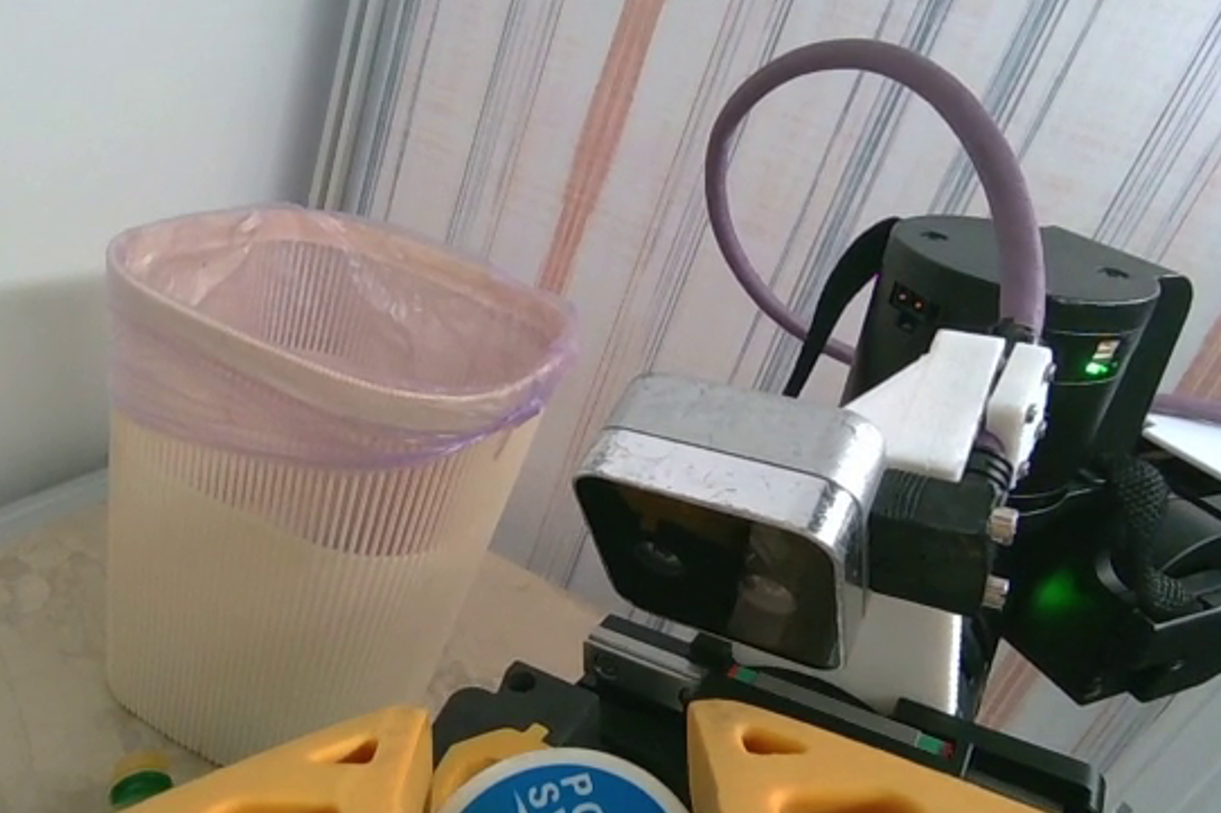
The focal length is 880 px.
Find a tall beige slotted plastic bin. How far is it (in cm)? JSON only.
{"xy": [334, 381], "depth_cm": 40.8}
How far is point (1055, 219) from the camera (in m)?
0.670
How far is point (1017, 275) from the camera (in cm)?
17.1
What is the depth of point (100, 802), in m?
0.509
